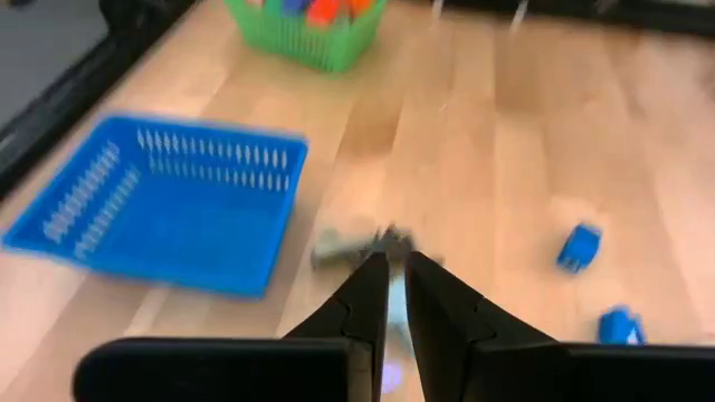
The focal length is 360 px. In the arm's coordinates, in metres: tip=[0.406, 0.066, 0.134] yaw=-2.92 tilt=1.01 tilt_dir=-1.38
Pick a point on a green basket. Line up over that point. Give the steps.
Green basket: at (329, 48)
Spot straight below the gripper: (366, 377)
Error right in the image ≈ -0.040 m
Error up in the image ≈ 0.293 m
Image right, in the arm's axes = (cos(yaw), sin(yaw)) = (cos(-2.92), sin(-2.92)) = (-0.976, -0.220)
Image up, in the arm's axes = (-sin(yaw), cos(yaw)) = (0.220, -0.976)
Move = error right × image right + error up × image up = -0.040 × (-0.976, -0.220) + 0.293 × (0.220, -0.976) = (0.104, -0.277) m
Goal = tip + move = (0.406, 0.066) + (0.104, -0.277) = (0.510, -0.211) m
Length of the move = √(0.104² + (-0.277)²) = 0.296 m
Lined up to begin with (within 0.02 m)? 0.296 ≥ 0.02, so no
